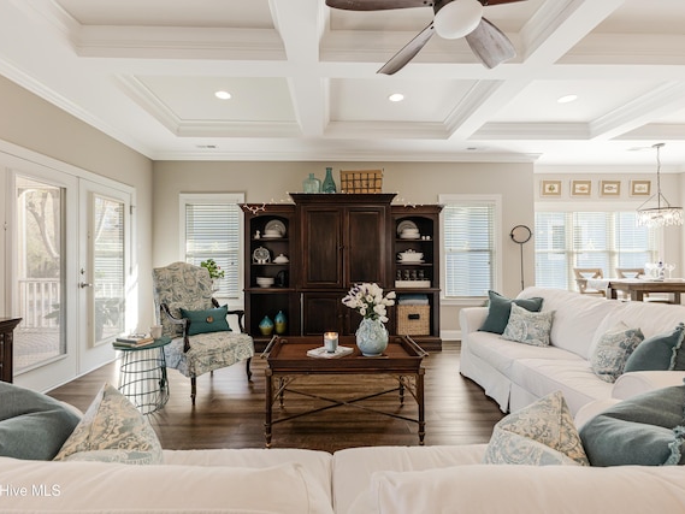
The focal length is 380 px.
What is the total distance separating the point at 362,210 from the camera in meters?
5.09

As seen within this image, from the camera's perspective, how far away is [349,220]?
5088 mm

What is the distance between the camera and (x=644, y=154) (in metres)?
5.95

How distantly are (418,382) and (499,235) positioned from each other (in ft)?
12.9

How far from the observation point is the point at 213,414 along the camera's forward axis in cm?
303

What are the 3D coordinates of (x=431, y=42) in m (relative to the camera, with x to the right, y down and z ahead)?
(0.67, -1.61, 2.91)

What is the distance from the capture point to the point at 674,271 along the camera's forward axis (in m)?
6.86

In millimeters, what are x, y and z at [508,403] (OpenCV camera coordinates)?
(1299, 1151, 3037)

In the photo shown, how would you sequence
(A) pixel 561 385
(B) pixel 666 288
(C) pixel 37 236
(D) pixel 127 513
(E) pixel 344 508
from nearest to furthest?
(D) pixel 127 513 → (E) pixel 344 508 → (A) pixel 561 385 → (C) pixel 37 236 → (B) pixel 666 288

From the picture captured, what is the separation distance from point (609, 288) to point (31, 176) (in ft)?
22.5

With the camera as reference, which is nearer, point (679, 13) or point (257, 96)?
point (679, 13)

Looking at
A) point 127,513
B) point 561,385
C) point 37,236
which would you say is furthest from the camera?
point 37,236

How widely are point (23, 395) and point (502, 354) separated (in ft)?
9.92

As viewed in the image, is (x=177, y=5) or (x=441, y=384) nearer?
(x=177, y=5)

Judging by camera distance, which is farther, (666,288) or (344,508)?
(666,288)

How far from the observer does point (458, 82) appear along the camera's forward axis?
144 inches

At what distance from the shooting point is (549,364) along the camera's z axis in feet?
9.05

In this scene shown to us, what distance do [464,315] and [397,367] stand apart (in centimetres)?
168

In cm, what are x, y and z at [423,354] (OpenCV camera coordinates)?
(56, 68, 268)

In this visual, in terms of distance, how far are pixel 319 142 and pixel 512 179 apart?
2974 millimetres

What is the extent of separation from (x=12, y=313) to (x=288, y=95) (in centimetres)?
311

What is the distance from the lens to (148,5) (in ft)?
8.30

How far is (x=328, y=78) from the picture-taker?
3.40 meters
